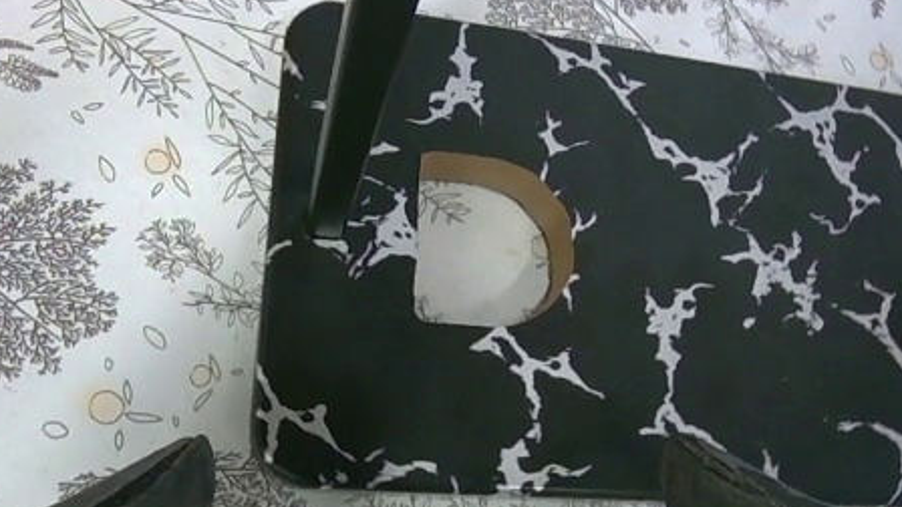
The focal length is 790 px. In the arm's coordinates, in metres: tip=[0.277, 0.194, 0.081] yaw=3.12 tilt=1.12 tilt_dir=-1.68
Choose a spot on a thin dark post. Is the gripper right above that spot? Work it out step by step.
Thin dark post: pixel (377, 23)
Where the gripper would land: (398, 478)
Offset right in the image ~ -0.017 m
Offset up in the image ~ 0.066 m
Image right, in the arm's axes = (cos(yaw), sin(yaw)) = (cos(3.12), sin(3.12)) = (-1.000, 0.022)
Image up, in the arm's axes = (-sin(yaw), cos(yaw)) = (-0.022, -1.000)
Move = offset right * image right + offset up * image up = -0.017 * (-1.000, 0.022) + 0.066 * (-0.022, -1.000) = (0.016, -0.066) m
Goal = tip + move = (0.277, 0.194) + (0.016, -0.066) = (0.293, 0.128) m
Distance to move = sqrt(0.016**2 + (-0.066)**2) = 0.068 m
Lined up (within 0.02 m)? 0.068 >= 0.02, so no
